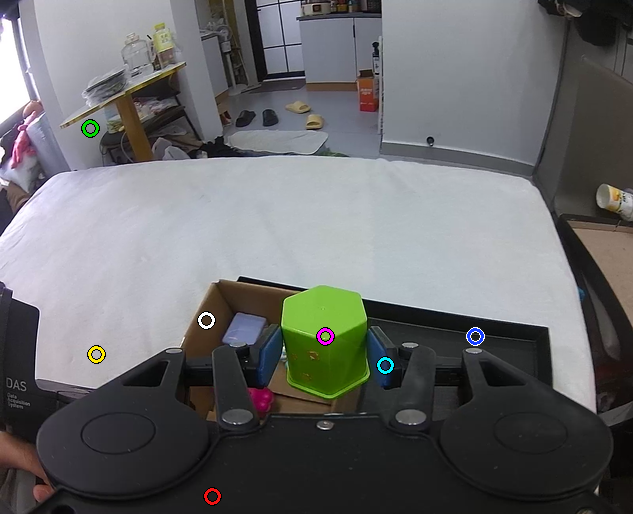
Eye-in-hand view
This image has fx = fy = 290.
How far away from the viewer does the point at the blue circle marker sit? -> Approximately 12.6 inches.
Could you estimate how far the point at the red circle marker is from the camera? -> Approximately 1.4 inches.
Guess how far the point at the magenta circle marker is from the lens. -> Approximately 4.9 inches.
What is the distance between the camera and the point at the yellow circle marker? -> Approximately 13.6 inches.
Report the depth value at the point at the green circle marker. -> Approximately 46.4 inches.
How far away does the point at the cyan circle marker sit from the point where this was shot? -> Approximately 3.8 inches.
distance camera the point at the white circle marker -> Approximately 11.1 inches.
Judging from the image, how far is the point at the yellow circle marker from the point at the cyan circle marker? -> Approximately 18.3 inches.
